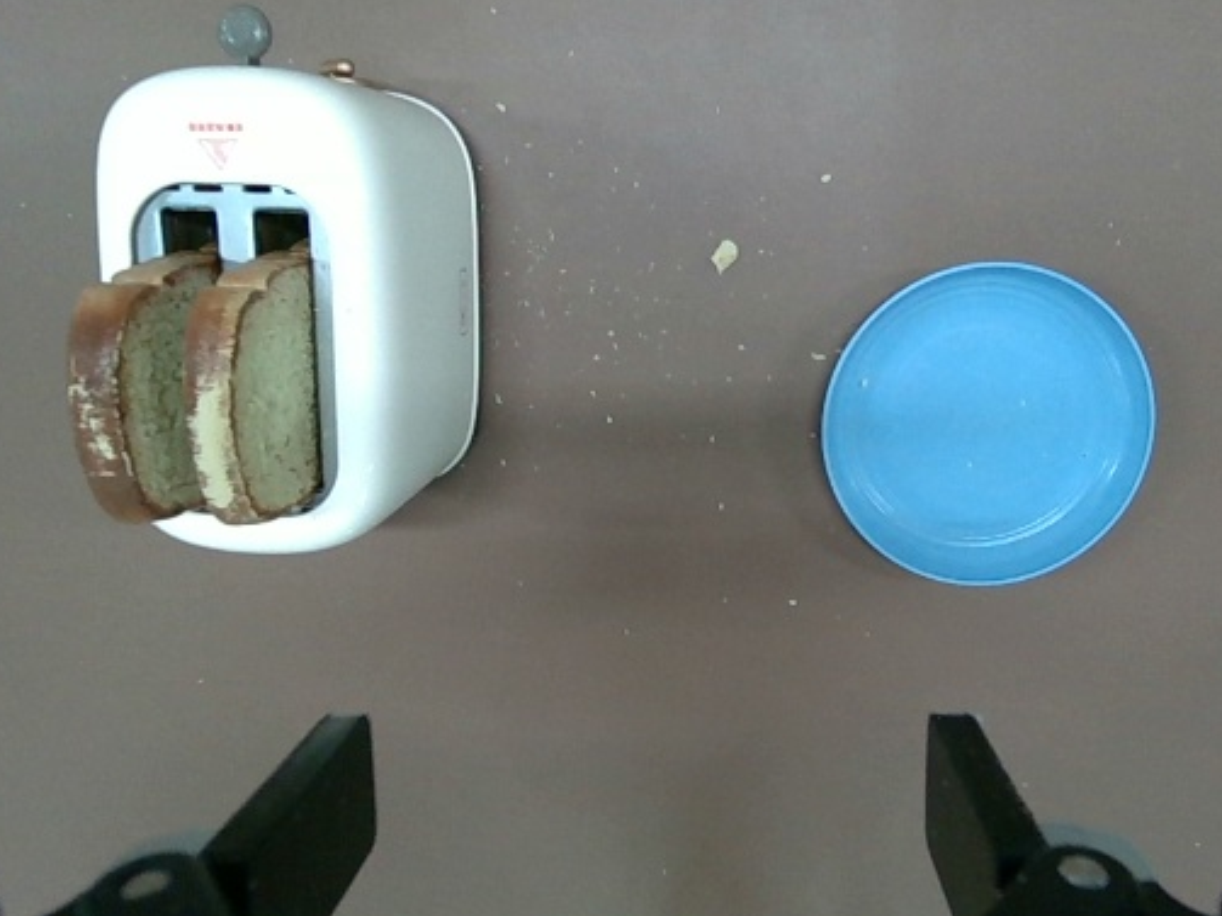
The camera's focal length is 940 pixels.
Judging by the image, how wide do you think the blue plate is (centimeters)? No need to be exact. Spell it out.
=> Twenty centimetres.
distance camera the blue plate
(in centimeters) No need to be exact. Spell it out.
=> Fifty-seven centimetres.
